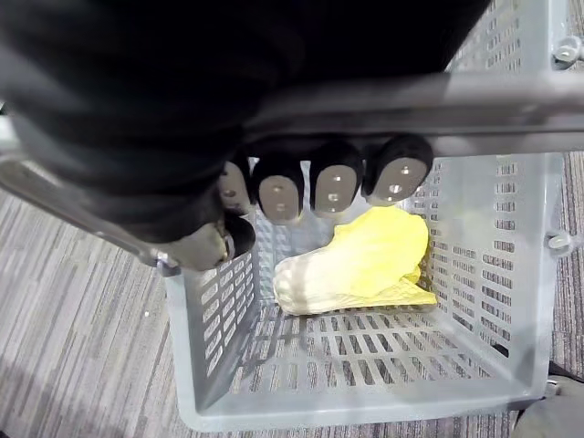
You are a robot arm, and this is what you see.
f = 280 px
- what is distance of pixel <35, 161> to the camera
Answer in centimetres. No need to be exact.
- Close to 5 cm.
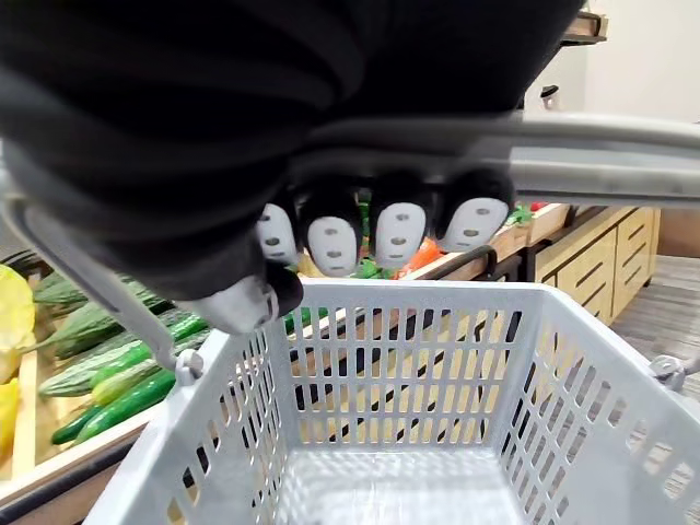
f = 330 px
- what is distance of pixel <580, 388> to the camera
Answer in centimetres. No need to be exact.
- Close to 24 cm.
